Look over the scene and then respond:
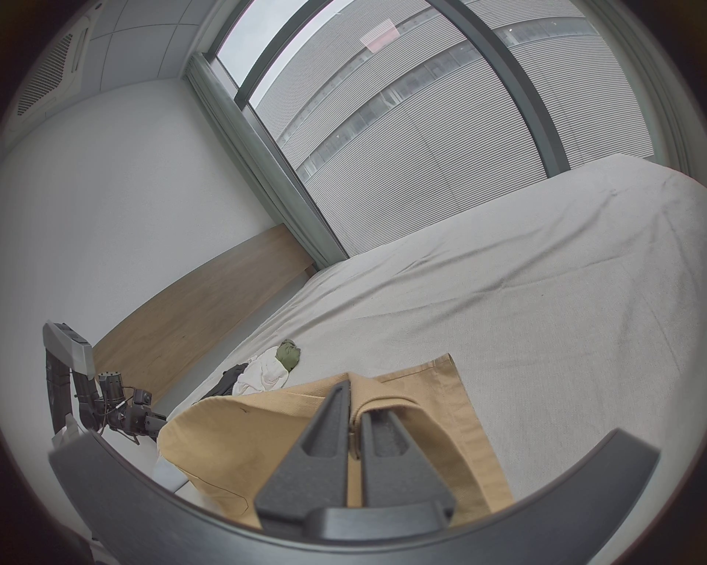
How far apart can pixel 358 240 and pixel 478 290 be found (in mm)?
993

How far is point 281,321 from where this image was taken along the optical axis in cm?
83.1

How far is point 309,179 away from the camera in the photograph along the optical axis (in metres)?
1.18

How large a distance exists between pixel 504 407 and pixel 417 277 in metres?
0.37

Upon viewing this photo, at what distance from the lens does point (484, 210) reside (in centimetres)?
60.5

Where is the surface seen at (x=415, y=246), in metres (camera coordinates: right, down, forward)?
(0.241, -0.144, 0.704)

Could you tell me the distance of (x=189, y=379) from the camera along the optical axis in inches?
26.85

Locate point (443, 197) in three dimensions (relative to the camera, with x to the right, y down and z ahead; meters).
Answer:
(0.459, -0.438, 0.852)

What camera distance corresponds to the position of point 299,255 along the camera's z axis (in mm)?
1362

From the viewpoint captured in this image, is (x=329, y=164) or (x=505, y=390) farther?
(x=329, y=164)

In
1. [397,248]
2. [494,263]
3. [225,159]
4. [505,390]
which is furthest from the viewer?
[225,159]

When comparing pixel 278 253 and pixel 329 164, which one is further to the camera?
pixel 278 253

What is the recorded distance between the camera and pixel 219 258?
3.176ft

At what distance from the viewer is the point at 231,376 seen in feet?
1.70

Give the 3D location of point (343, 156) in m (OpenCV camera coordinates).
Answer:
(-0.057, -0.761, 1.004)

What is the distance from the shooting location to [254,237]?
3.798ft

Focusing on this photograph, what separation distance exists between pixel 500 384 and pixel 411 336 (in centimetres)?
16.7

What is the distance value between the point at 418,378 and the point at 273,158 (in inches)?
55.28

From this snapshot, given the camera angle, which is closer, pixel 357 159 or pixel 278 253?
pixel 357 159

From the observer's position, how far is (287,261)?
50.40 inches

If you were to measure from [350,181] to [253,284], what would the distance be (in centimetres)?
85.7

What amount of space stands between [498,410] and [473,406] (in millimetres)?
26

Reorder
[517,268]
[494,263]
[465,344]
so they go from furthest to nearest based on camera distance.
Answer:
[494,263] > [517,268] > [465,344]
